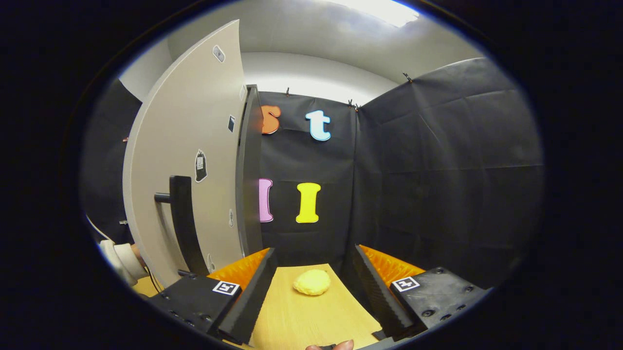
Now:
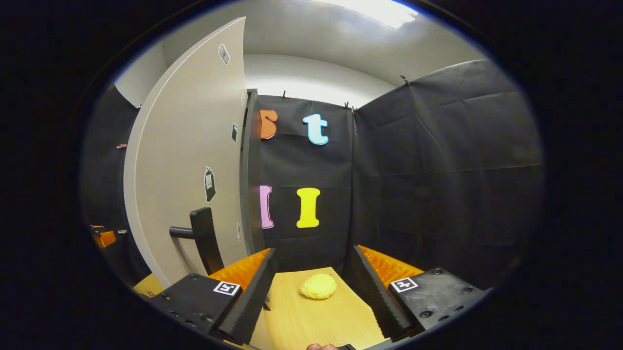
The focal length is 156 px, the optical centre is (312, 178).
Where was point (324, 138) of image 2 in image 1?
[327, 134]
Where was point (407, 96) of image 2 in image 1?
[409, 93]
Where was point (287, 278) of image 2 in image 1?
[281, 273]
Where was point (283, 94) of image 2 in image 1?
[287, 91]
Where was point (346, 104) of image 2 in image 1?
[350, 101]
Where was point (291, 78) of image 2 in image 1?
[294, 76]
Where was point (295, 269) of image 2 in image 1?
[291, 264]
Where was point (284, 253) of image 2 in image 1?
[281, 247]
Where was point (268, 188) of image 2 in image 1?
[269, 182]
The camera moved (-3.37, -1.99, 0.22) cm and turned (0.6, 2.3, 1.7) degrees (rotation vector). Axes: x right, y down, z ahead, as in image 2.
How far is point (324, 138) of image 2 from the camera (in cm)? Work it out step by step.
In image 1: (327, 134)
Lens distortion: too large to triangulate
Depth by eye: about 95.9 cm
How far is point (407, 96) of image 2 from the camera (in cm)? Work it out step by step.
In image 1: (409, 93)
Lens distortion: too large to triangulate
Depth by eye: about 61.5 cm
